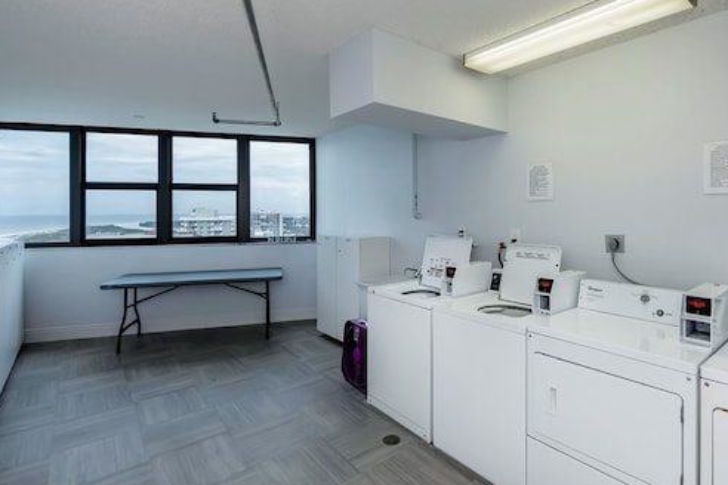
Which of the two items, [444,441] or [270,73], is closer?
[444,441]

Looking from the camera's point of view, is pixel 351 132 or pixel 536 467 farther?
pixel 351 132

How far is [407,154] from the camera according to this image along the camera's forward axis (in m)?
4.16

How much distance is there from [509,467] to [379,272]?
8.50ft

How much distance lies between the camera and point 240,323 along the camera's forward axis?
5.65 metres

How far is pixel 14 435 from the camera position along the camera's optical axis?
2932 mm

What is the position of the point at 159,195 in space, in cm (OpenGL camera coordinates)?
(-251, 58, -538)

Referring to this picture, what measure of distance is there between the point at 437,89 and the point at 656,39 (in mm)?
1270

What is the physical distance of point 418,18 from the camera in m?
2.22

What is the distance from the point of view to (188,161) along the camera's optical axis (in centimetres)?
547

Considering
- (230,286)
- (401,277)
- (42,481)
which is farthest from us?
(230,286)

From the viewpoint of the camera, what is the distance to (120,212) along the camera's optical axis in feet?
17.4

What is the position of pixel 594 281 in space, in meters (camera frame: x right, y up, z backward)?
(1.34, -0.23, -2.31)

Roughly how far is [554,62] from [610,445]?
2372 millimetres

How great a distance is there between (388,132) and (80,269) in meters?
3.93

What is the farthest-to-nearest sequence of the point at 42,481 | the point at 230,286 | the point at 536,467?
1. the point at 230,286
2. the point at 42,481
3. the point at 536,467

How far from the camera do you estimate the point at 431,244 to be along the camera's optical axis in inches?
133

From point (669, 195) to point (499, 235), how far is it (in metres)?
1.20

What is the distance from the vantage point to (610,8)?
1.94m

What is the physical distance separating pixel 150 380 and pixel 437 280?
8.87 feet

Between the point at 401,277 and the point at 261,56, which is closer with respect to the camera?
the point at 261,56

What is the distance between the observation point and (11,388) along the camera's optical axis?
12.3 feet

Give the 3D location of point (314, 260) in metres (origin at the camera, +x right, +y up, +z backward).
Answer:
(-0.67, -0.26, -5.88)
